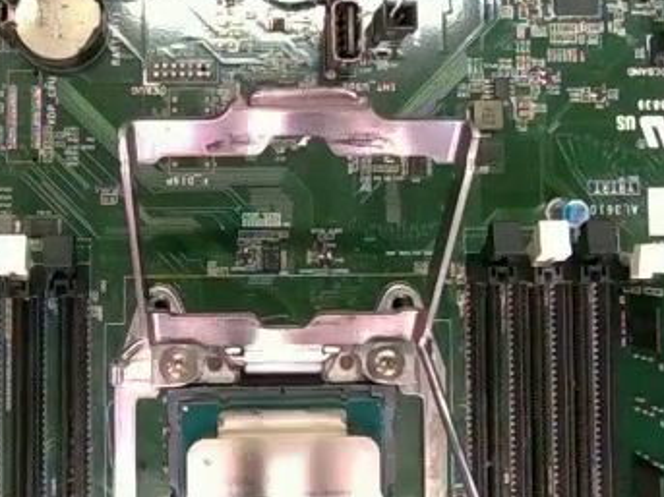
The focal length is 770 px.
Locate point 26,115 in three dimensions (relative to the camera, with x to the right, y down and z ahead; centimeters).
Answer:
(-7.1, -3.1, 17.0)

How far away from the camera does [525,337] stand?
7.19 inches

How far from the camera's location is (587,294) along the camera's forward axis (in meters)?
0.182

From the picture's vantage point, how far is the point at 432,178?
180mm

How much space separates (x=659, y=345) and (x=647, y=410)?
0.050 feet

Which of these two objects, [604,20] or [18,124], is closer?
[18,124]

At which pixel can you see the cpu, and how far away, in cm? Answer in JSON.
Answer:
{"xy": [287, 467], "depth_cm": 16.9}

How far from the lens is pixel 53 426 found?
0.553 feet

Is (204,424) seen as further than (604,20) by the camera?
No

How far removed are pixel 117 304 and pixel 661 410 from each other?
0.118 meters

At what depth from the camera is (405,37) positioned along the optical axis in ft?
0.600

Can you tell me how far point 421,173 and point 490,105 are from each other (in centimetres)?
2.4

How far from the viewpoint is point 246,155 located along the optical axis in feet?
0.580

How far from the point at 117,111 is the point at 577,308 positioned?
0.115 metres

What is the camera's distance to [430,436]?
18.0cm

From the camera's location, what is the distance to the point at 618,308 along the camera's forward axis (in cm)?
18.0

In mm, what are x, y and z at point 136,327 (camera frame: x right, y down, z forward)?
(-44, 18, 171)
